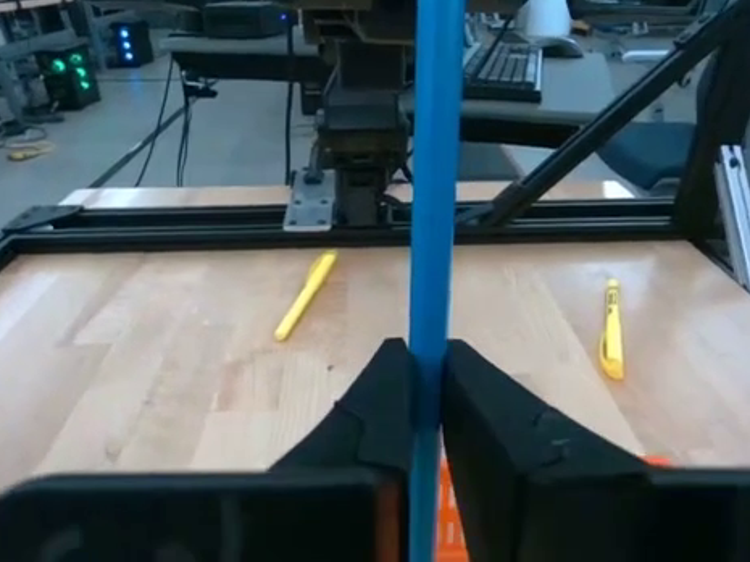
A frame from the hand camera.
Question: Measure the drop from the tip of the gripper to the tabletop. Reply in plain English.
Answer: The fingertips are 19.6 cm off the tabletop.

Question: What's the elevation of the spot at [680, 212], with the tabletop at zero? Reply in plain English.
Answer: Measured up from the tabletop, the spot at [680, 212] is at 2.7 cm.

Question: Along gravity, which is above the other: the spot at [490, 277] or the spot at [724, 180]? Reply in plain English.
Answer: The one that's higher is the spot at [724, 180].

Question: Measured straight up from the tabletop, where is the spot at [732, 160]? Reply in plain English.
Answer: Relative to the tabletop, the height of the spot at [732, 160] is 9.1 cm.

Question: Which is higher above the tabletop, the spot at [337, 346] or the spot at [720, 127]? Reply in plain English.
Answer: The one that's higher is the spot at [720, 127].

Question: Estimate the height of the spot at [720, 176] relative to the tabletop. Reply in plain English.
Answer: Measured up from the tabletop, the spot at [720, 176] is at 7.6 cm.

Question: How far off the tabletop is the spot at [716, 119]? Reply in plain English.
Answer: The spot at [716, 119] is 12.8 cm above the tabletop.

